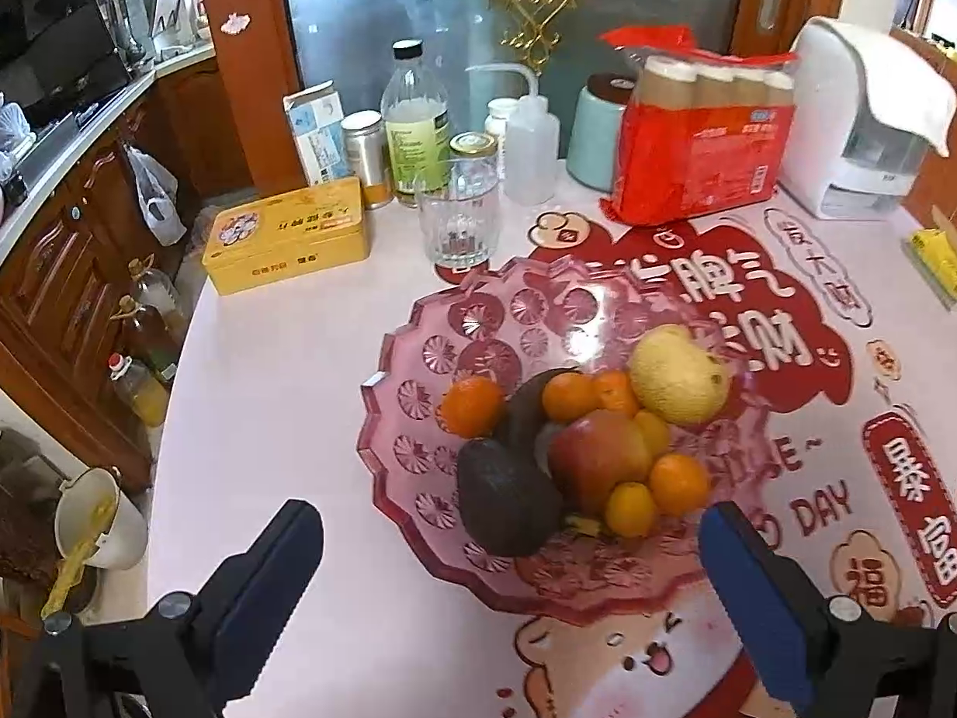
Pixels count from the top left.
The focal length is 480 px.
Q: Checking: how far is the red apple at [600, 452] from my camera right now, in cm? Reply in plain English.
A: In camera coordinates, the red apple at [600, 452] has a depth of 29.2 cm.
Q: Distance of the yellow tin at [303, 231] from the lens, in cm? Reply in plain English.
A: Looking through the camera, the yellow tin at [303, 231] is about 44.5 cm away.
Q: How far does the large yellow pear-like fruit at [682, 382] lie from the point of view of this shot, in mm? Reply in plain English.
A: In this image, the depth of the large yellow pear-like fruit at [682, 382] is roughly 290 mm.
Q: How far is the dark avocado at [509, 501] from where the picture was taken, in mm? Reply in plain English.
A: Relative to the camera, the dark avocado at [509, 501] sits at a depth of 254 mm.
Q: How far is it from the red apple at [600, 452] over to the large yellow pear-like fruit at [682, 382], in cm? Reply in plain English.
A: distance from the red apple at [600, 452] to the large yellow pear-like fruit at [682, 382] is roughly 6.9 cm
